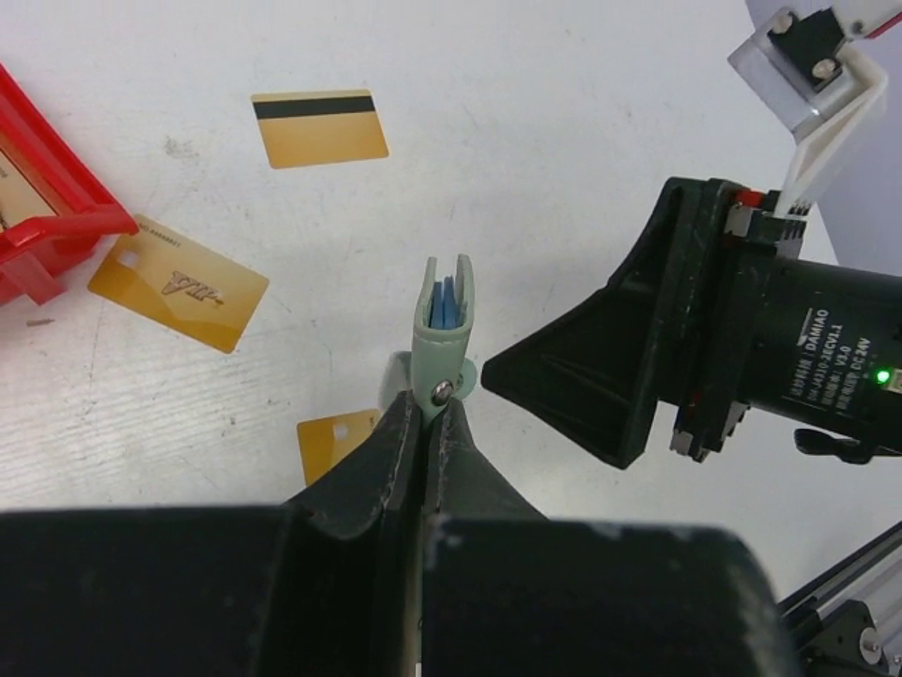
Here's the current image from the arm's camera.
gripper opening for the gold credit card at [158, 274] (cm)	5.2
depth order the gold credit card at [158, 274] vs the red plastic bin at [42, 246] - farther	gold credit card
